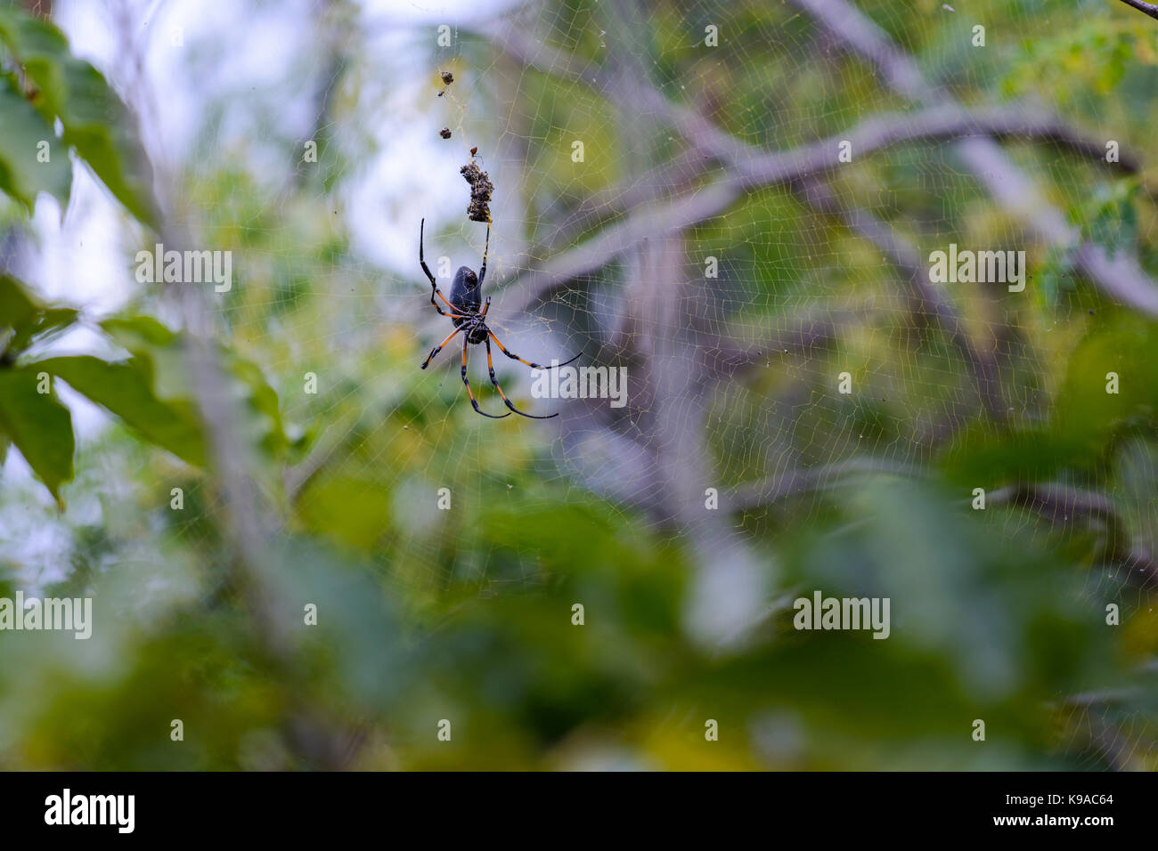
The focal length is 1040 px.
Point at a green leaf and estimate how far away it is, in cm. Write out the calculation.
Pixel: (134, 401)
Edge pixels: (50, 358), (203, 443)
Size in pixels = sqrt((203 - 50)**2 + (443 - 358)**2) = 175 px
Physical size ~ 11.0 cm
Distance = focal length * physical size / size in pixels = 1040 * 11.0 / 175 = 65.4 cm
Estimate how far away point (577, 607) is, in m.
0.529
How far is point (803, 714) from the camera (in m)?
0.480
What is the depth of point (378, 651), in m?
0.560
